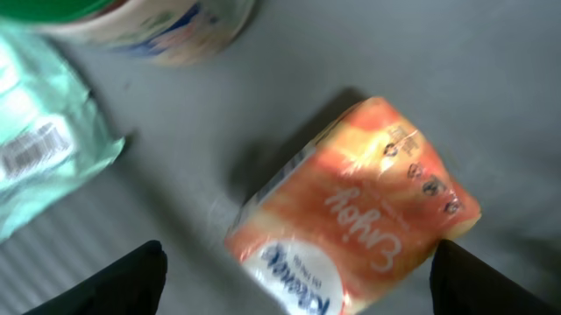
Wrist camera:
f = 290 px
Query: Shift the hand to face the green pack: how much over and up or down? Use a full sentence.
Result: Pointing the fingers straight at the green pack calls for a shift of 3 in to the left and 1 in up.
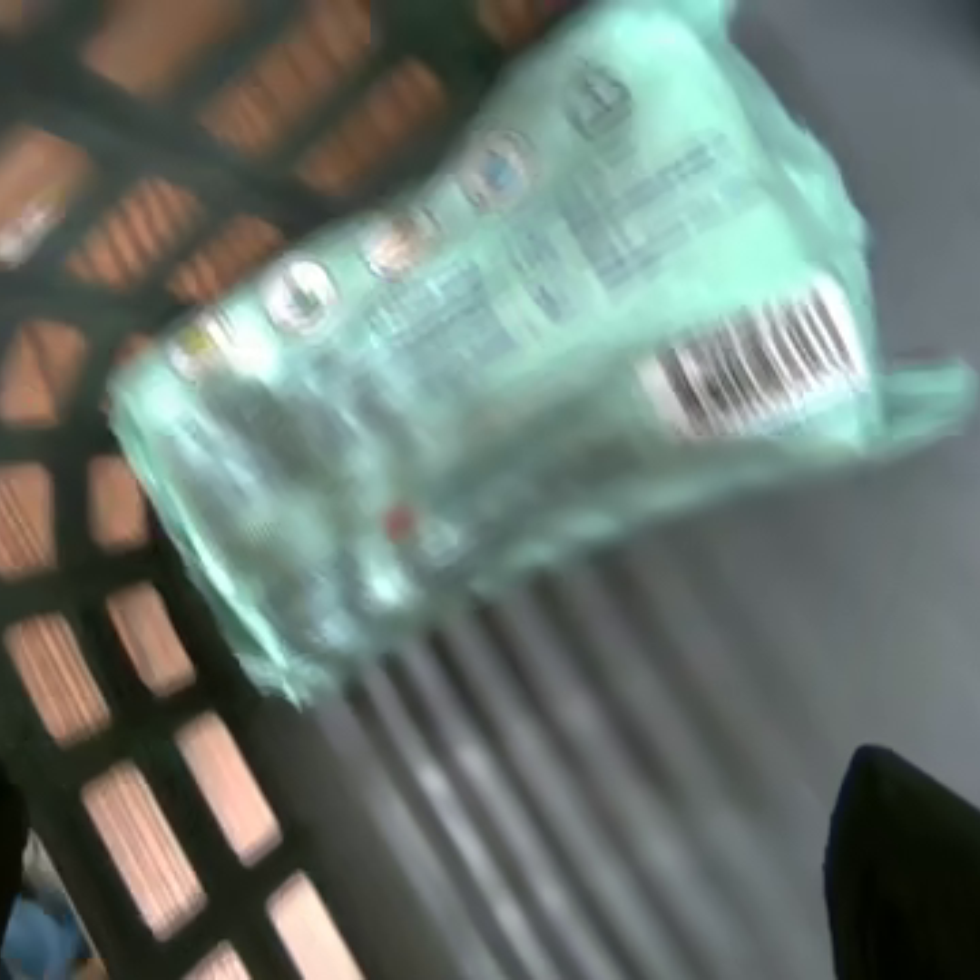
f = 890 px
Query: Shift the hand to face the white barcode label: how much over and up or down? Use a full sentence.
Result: Pointing the fingers straight at the white barcode label calls for a shift of 2 in to the right and 1 in up.
